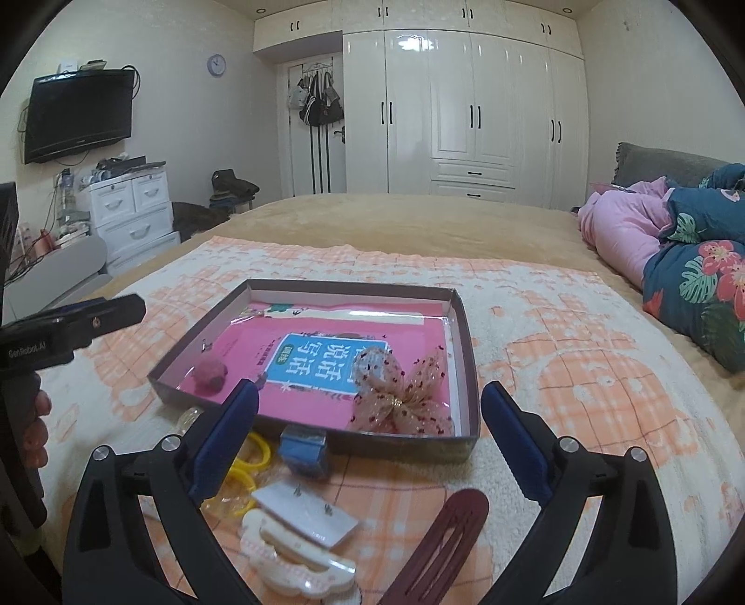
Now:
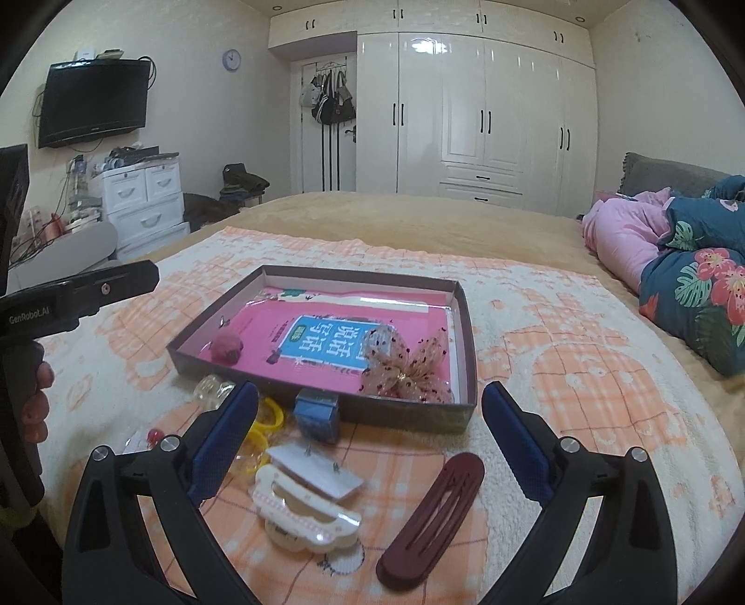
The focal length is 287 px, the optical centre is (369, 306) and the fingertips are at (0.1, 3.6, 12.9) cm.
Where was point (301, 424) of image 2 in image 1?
[288, 462]
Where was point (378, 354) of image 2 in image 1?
[370, 379]
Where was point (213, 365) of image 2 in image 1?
[195, 397]
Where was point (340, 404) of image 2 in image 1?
[329, 441]
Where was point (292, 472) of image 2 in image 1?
[280, 518]
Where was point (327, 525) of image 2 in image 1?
[319, 574]
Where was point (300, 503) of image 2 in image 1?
[290, 551]
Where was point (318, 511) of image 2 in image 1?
[309, 560]
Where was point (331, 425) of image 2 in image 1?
[320, 464]
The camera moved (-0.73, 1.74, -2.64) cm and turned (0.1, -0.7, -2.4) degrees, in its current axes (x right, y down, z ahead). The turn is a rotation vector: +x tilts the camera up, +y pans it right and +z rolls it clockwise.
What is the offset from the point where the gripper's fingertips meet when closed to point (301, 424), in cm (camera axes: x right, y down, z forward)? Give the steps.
Match in image 1: (288, 462)
Lens distortion: too large to triangulate
Depth ≈ 20.0 cm
Right of the camera ≈ -5.2 cm
Down from the camera ≈ 9.0 cm
From the fingertips = (right, down, depth) - fingertips = (-5.2, 9.0, 20.0) - (0.1, 3.6, 12.9) = (-5.3, 5.4, 7.1) cm
Between the fingers? no
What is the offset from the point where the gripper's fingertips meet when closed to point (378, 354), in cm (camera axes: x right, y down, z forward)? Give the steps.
Match in image 1: (370, 379)
Lens distortion: small
Corrected for the turn = (370, 379) rotated by (-0.1, 0.7, 2.4) degrees = (370, 380)
Parallax in y = 380 - 354 = 26 px
Pixels from centre = 380 - 306 = 74 px
Depth = (focal length * move down - pixels from centre * move ahead) / parallax = (287 * 1.74 - 74 * (-2.64)) / 26 = (499.38 - (-195.36)) / 26 = 694.74 / 26 = 26.7 cm
Right of the camera = (x - centre x) * depth / focal length = (378 - 369) * 26.7 / 287 = 0.8 cm
Down from the camera = (y - centre y) * depth / focal length = (354 - 306) * 26.7 / 287 = 4.5 cm
From the fingertips = (right, down, depth) - fingertips = (0.8, 4.5, 26.7) - (0.1, 3.6, 12.9) = (0.7, 0.9, 13.8) cm
Between the fingers? no
